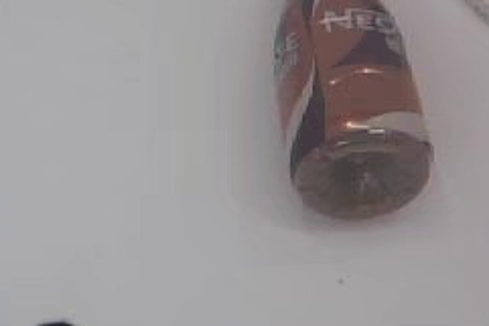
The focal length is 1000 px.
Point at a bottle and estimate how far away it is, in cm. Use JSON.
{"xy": [347, 100], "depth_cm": 37.9}
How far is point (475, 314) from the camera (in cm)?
38.6
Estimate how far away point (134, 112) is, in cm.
45.1
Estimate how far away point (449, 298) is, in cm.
39.1
